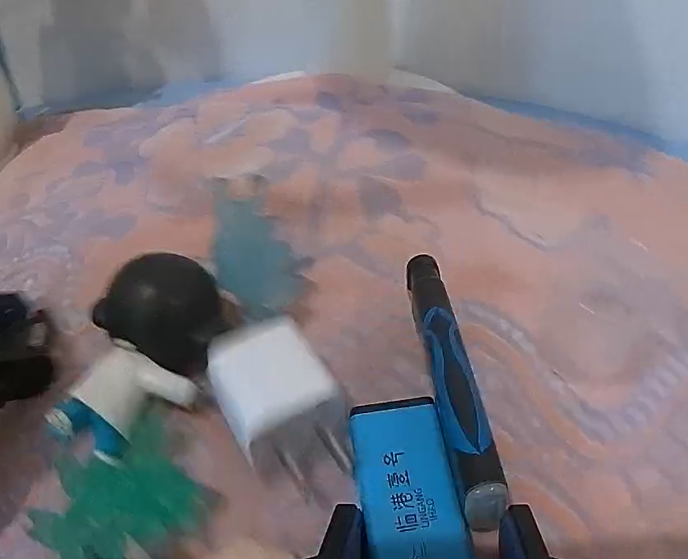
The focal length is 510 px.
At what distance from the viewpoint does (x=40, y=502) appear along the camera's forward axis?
0.418ft

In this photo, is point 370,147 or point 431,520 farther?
point 370,147

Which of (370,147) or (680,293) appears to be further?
(370,147)

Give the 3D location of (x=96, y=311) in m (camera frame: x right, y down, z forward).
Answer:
(-0.084, 0.007, 0.158)

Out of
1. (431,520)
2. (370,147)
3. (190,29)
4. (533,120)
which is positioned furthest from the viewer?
(190,29)

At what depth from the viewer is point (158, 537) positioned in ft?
0.358

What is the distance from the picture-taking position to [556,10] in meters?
0.267

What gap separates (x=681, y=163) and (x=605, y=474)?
0.194 metres

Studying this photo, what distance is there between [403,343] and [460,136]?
114 millimetres

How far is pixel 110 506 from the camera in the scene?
0.112 m

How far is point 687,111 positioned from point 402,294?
25.5cm

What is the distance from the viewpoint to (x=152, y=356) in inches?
5.58

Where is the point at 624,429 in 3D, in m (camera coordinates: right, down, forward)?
(0.082, 0.042, 0.128)

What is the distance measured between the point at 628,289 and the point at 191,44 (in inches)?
14.42

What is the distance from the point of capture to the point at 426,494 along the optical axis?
10.6 cm

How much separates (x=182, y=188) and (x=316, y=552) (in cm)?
17.2

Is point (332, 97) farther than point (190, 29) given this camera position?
No

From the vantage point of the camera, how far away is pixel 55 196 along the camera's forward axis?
0.845 feet

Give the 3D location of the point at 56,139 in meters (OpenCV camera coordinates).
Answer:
(-0.202, -0.107, 0.306)

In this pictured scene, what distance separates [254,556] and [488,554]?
0.190 ft

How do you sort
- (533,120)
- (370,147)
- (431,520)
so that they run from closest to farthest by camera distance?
(431,520)
(370,147)
(533,120)

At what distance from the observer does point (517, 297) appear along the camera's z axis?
0.169 metres

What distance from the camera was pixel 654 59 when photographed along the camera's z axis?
0.258 metres
